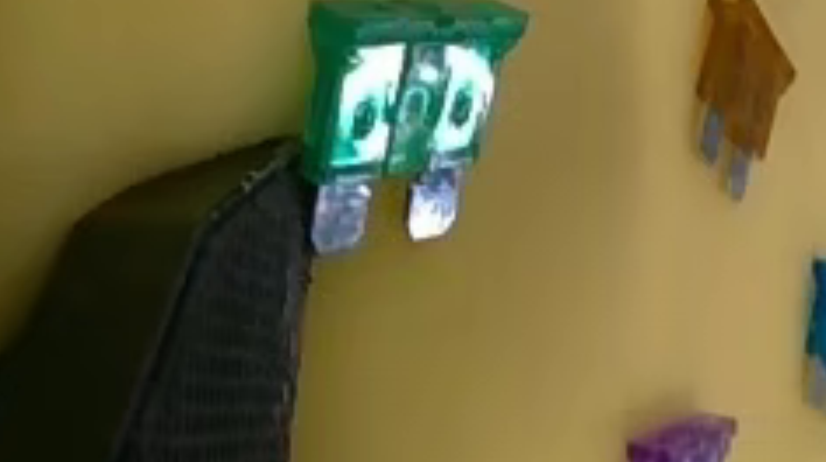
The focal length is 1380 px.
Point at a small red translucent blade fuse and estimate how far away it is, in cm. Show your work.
Location: (743, 82)
Endpoints: (731, 190), (755, 2)
Apparent span = sqrt((755 - 731)^2 + (190 - 2)^2) = 190 px
Physical span: about 2.3 cm
Distance from the camera = focal length * physical span / apparent span = 1380 * 2.3 / 190 = 16.7 cm
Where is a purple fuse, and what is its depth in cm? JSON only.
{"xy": [673, 460], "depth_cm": 13.6}
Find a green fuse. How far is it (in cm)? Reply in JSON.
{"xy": [400, 64], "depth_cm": 9.8}
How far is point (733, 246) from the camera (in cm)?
16.7
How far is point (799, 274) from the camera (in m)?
0.19
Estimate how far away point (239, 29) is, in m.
0.09
